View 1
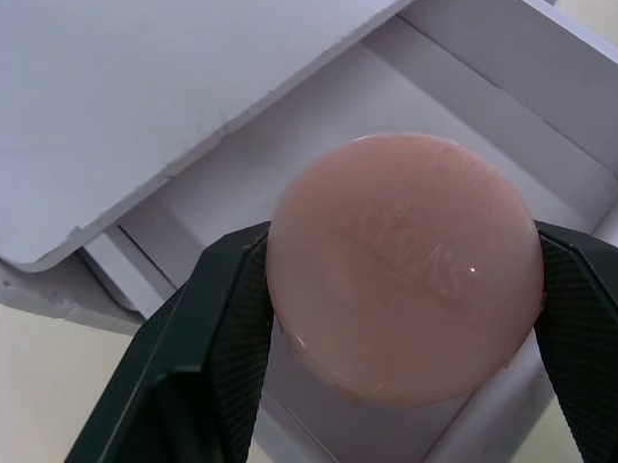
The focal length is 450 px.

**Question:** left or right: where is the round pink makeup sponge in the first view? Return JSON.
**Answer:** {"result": "right"}

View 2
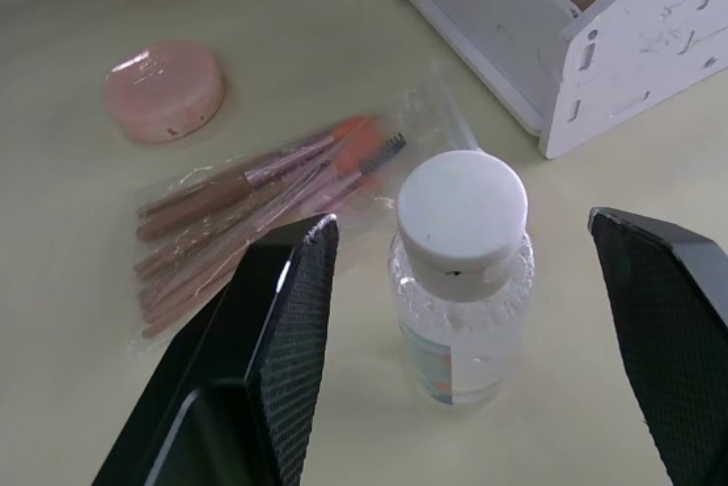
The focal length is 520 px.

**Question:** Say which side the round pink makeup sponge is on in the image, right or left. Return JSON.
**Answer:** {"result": "left"}

